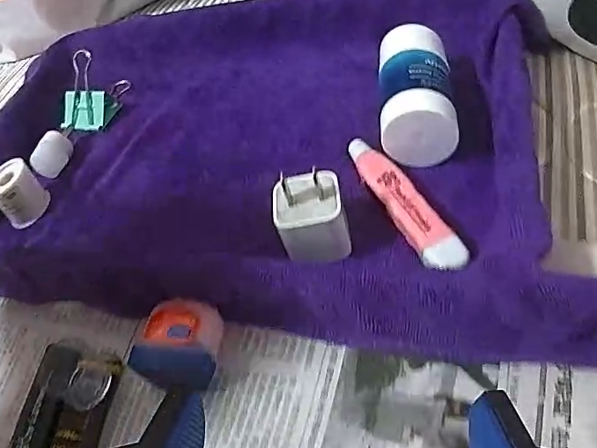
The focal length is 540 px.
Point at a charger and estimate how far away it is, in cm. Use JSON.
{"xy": [312, 219], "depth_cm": 21.0}
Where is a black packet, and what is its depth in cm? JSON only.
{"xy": [59, 437], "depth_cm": 19.7}
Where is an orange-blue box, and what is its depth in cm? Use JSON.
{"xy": [178, 345], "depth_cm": 20.2}
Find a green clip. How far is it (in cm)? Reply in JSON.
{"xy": [92, 108], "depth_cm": 32.1}
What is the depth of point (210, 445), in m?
0.20
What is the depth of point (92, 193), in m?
0.29
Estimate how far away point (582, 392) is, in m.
0.18
